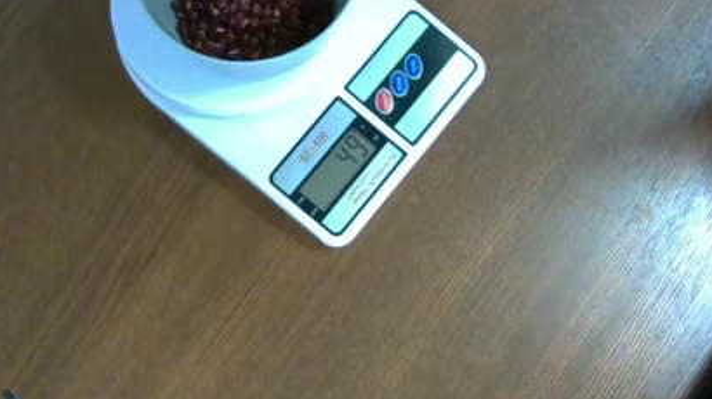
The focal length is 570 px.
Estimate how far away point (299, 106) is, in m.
0.343
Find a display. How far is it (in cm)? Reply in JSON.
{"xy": [348, 156], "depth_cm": 34.2}
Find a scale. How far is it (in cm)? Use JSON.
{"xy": [325, 129], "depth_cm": 34.2}
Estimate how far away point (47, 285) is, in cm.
35.5
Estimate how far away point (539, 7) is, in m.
0.372
